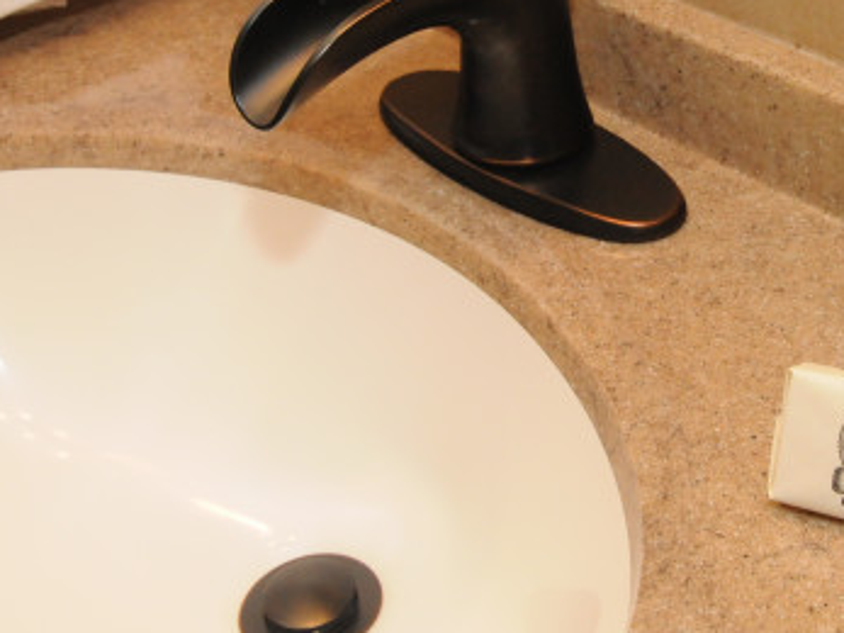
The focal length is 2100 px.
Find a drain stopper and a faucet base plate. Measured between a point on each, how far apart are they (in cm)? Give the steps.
Drain stopper: at (310, 607), depth ≈ 66.9 cm
Faucet base plate: at (546, 188), depth ≈ 68.6 cm
Gap across the image ≈ 15.2 cm
Depth gap = 68.6 - 66.9 = 1.7 cm
Total distance = √(gap across the image² + depth gap²) = √(15.2² + 1.7²) = 15.3 cm
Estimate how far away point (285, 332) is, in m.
0.725
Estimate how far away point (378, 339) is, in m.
0.707
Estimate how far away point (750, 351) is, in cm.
62.9
